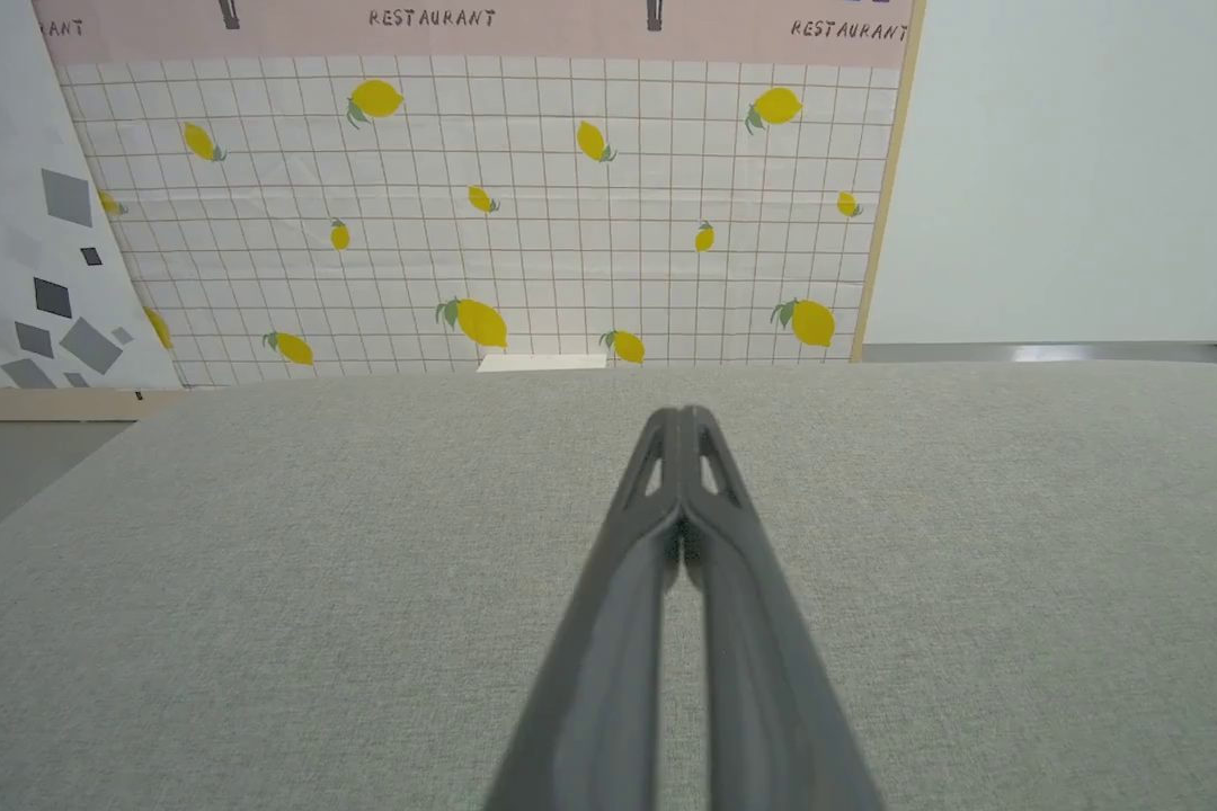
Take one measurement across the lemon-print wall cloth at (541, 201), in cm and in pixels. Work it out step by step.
Real size ≈ 127.6 cm
Edges: (111, 214), (880, 191)
Size in the image = √((880 - 111)² + (214 - 191)²) = 769 px
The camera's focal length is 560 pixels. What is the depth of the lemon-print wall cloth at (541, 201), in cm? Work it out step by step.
Distance = focal length × real size / size in the image = 560 × 127.6 / 769 = 92.9 cm
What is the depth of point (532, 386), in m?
0.470
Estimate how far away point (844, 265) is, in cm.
97.2
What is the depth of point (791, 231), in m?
0.941
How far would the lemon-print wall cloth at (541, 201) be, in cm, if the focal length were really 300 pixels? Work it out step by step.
Distance = focal length × real size / size in the image = 300 × 127.6 / 769 = 49.8 cm
